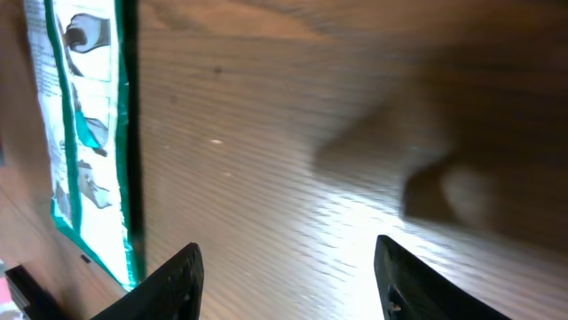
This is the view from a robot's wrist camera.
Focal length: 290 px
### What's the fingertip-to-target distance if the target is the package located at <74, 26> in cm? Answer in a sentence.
From the fingertips, the distance to the package located at <74, 26> comes to 17.2 cm.

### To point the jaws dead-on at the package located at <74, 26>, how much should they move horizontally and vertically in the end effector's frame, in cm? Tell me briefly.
Shift 11.7 cm left and 7.2 cm up.

